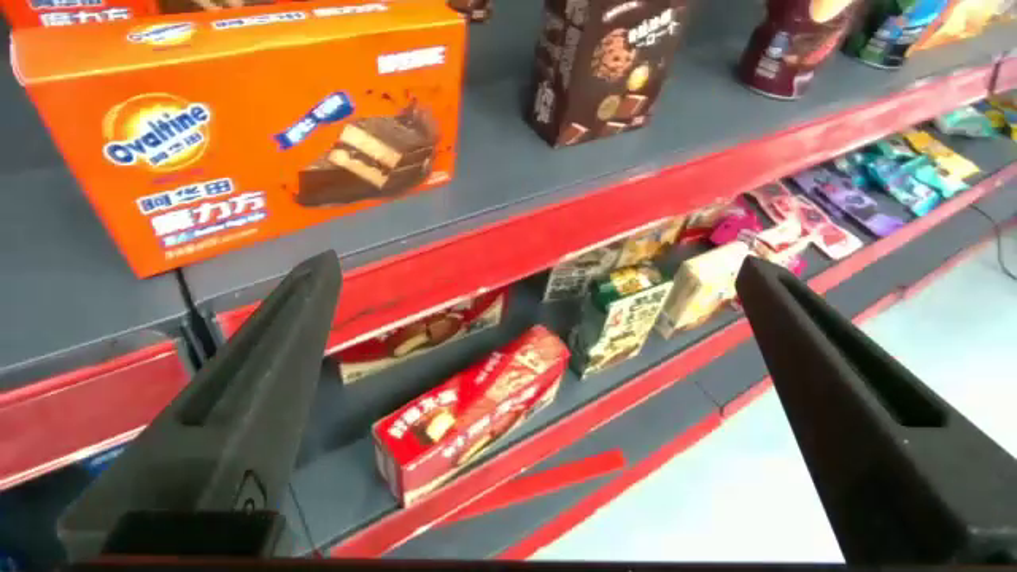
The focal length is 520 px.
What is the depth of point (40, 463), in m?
0.220
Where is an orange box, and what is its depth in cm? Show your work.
Position in the image: (237, 127)
Opposite edges: (59, 149), (458, 122)
Size in pixels = sqrt((458 - 59)^2 + (149 - 122)^2) = 400 px
True size: about 17.0 cm
Distance from the camera = focal length * true size / size in pixels = 520 * 17.0 / 400 = 22.1 cm
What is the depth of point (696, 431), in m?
1.064
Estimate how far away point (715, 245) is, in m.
0.846
